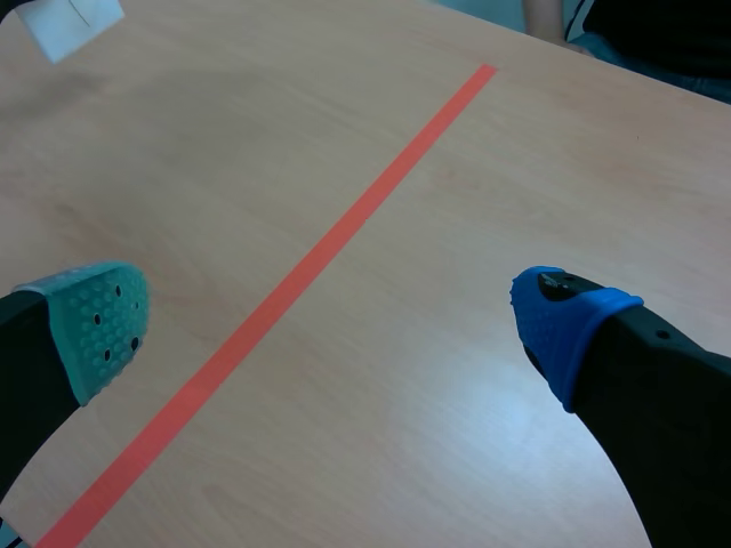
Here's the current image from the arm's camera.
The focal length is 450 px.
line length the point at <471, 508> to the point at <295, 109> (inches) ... 16.2
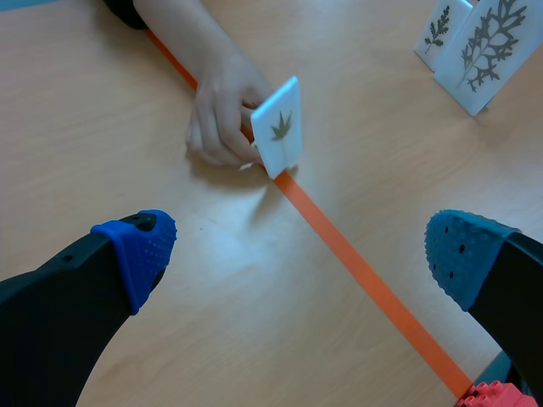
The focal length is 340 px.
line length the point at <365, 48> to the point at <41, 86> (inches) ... 16.3
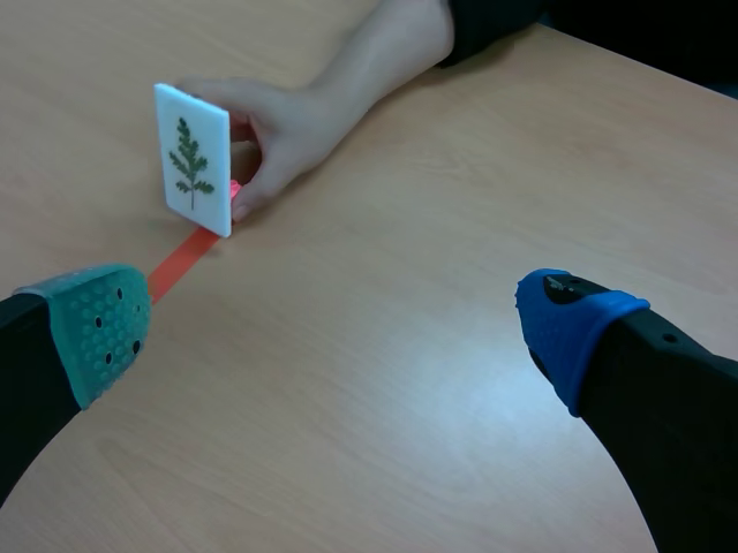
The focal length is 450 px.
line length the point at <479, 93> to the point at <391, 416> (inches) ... 13.7
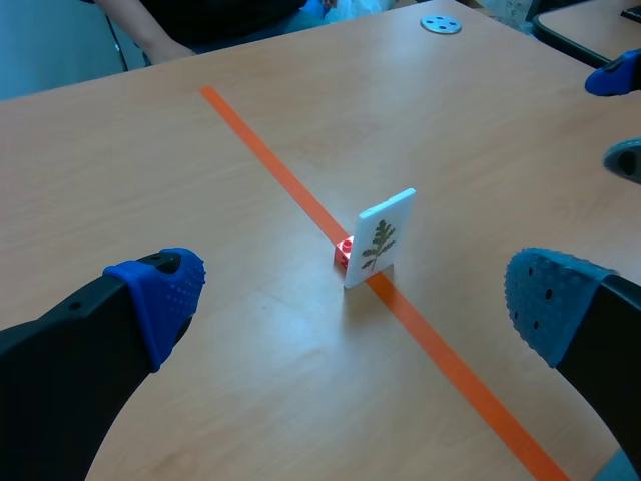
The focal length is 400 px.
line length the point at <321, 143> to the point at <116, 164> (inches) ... 8.9
